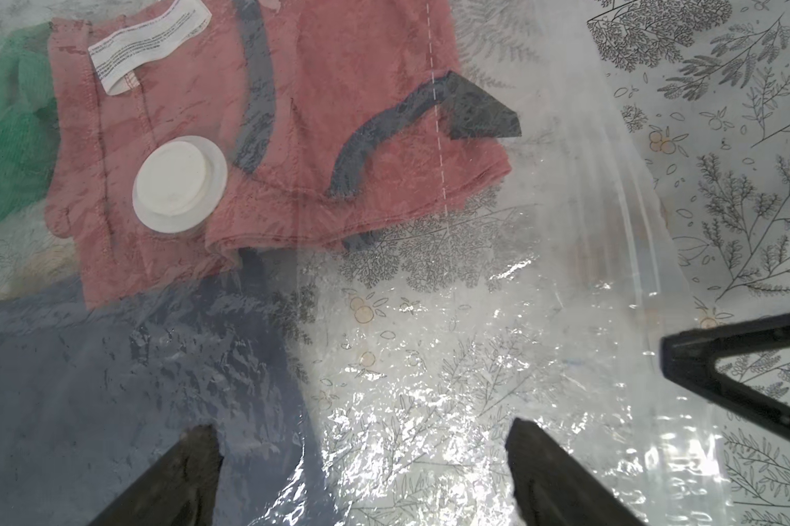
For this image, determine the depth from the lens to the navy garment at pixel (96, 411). 19.8cm
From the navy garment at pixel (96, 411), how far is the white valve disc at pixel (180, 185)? 13.1cm
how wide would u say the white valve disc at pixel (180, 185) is 4.7cm
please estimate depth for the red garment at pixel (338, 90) 20.6cm
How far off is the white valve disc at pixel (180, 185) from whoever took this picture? 18.0cm
